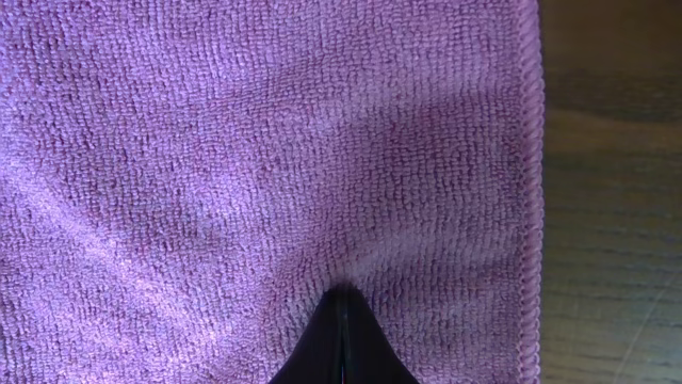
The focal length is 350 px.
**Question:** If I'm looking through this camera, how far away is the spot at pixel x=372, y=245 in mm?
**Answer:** 92 mm

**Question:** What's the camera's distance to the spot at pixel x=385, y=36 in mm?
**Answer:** 83 mm

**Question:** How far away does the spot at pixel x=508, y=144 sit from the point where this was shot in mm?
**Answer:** 86 mm

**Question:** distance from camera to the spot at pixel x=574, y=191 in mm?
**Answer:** 86 mm

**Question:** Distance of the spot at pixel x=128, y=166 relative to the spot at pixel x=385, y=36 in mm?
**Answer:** 75 mm

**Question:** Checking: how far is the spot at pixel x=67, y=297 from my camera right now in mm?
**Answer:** 100 mm

